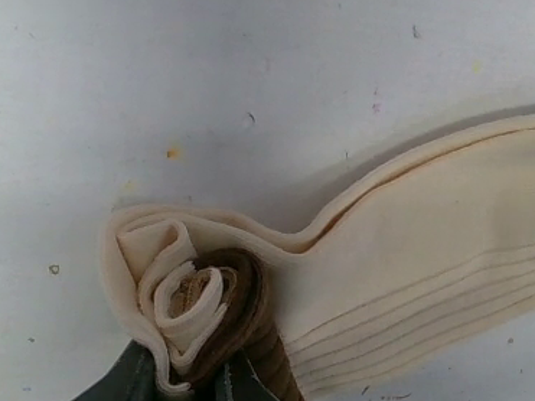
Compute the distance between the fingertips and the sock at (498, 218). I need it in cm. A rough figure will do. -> 11 cm
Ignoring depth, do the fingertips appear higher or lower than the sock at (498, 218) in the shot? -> lower
